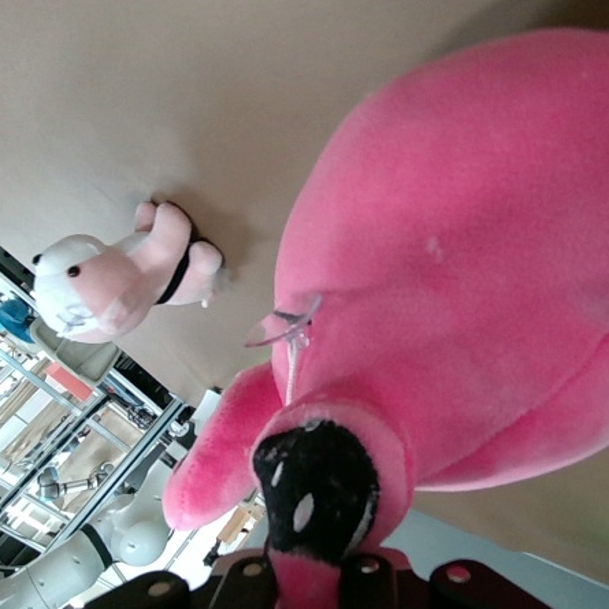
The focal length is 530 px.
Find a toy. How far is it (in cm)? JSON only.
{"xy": [524, 260], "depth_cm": 15.4}
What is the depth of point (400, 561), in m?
0.12
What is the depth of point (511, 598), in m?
0.10
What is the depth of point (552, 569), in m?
0.81
